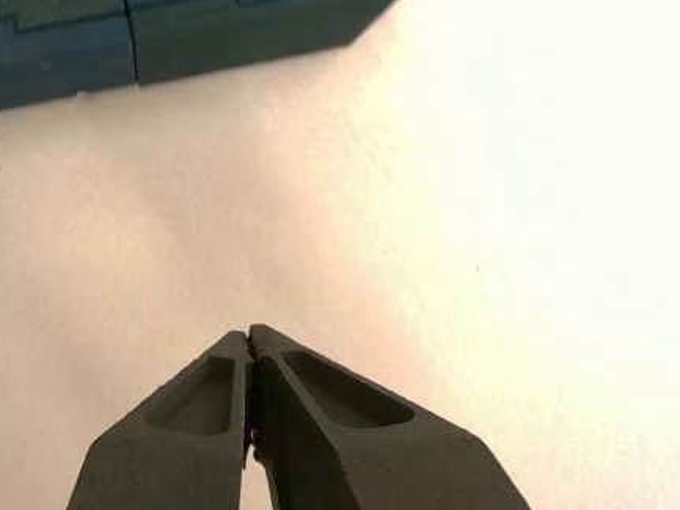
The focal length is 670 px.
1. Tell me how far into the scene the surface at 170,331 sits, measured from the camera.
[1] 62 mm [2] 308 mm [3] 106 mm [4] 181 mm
2
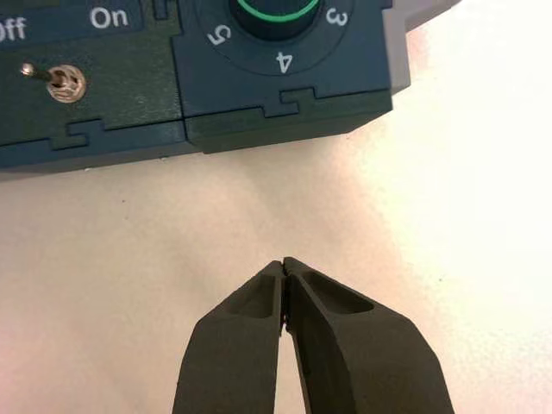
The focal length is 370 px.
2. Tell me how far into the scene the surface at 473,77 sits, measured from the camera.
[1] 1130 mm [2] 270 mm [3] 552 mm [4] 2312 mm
2
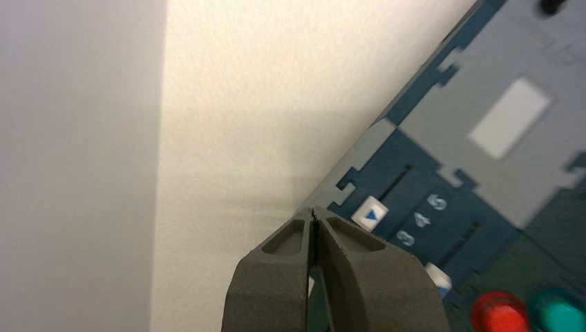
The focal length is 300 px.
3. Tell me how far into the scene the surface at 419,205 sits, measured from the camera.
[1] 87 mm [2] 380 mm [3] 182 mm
3
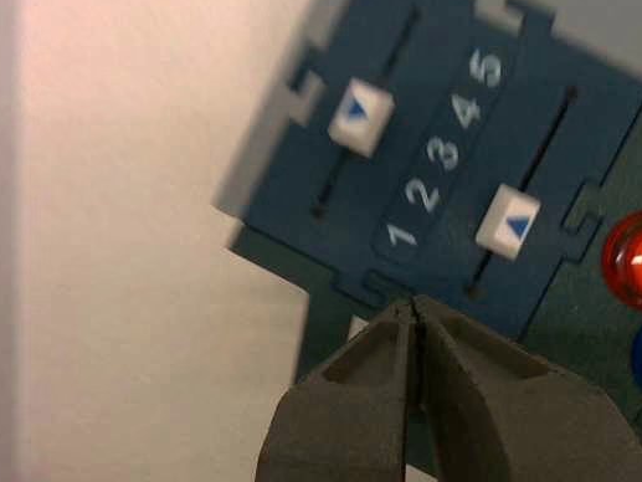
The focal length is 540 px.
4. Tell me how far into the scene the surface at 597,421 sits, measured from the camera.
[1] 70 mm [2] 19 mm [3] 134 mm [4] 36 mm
1
